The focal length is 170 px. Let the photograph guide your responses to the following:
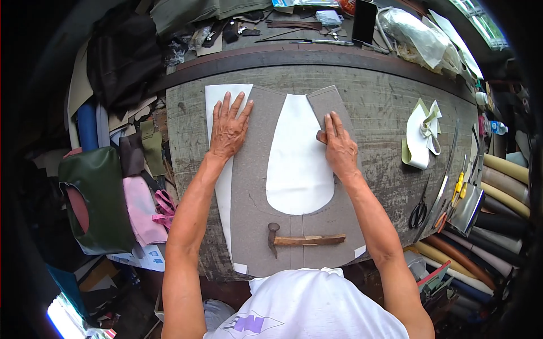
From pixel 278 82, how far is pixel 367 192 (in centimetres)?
34.6

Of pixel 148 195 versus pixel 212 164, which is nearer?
pixel 212 164

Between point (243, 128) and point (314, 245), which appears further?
point (314, 245)

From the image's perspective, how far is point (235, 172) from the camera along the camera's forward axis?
17.41 inches

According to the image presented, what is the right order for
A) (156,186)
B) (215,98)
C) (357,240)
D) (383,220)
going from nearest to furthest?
(383,220) < (215,98) < (156,186) < (357,240)

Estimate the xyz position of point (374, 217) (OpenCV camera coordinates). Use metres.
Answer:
(0.214, 0.088, 0.336)

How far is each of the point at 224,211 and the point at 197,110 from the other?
28.7cm

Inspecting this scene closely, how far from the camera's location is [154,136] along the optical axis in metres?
0.412

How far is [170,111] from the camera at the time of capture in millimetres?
394

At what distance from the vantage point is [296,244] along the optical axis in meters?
0.479

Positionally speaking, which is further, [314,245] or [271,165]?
[314,245]

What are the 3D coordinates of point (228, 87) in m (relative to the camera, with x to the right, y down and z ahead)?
(-0.127, -0.234, 0.393)

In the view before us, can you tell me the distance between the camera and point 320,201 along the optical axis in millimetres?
472

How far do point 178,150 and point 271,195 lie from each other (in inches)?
11.43

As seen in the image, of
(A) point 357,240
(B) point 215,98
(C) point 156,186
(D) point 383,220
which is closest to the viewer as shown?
(D) point 383,220

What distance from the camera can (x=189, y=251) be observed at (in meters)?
0.285

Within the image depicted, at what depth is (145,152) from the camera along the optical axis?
0.423 m

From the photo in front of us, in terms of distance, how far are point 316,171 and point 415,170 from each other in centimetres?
37.9

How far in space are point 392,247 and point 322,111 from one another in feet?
1.212

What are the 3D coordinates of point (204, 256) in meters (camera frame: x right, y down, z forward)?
(-0.241, 0.260, 0.496)

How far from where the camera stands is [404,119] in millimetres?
428

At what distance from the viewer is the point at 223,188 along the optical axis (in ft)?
1.476

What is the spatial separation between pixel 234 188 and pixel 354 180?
30.2cm
